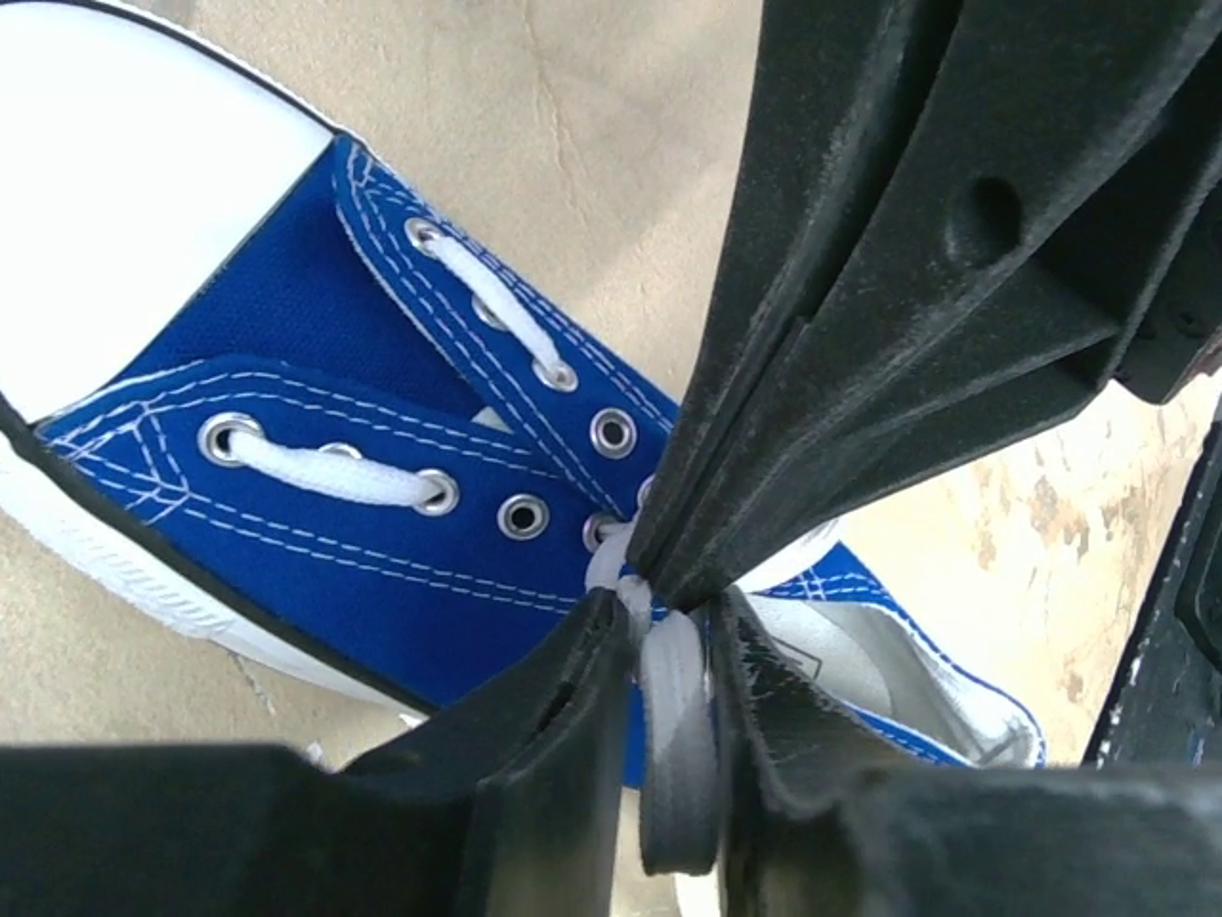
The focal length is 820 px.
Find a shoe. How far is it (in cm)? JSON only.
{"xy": [262, 392], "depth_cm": 13.4}
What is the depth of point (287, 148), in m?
0.140
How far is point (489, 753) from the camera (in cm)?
7.4
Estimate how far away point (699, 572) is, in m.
0.125
